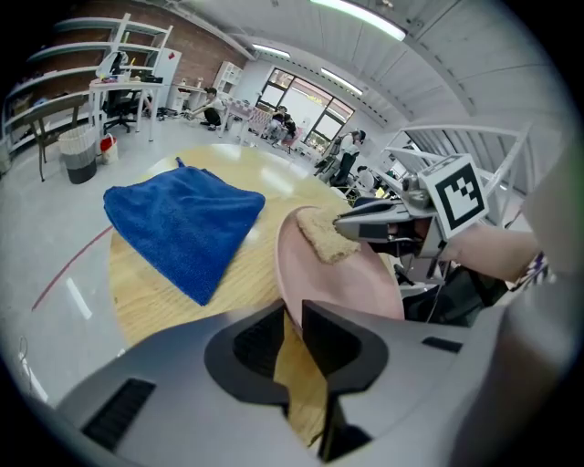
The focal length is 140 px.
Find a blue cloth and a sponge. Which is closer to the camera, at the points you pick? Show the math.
Blue cloth: at (187, 221), depth ≈ 11.6 cm
Sponge: at (331, 247), depth ≈ 16.9 cm
Depths: 11.6 < 16.9
Closer: blue cloth
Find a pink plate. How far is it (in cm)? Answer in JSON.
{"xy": [359, 283], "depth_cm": 17.4}
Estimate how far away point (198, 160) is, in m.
0.200
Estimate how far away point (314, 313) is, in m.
0.083
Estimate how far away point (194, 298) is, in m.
0.089
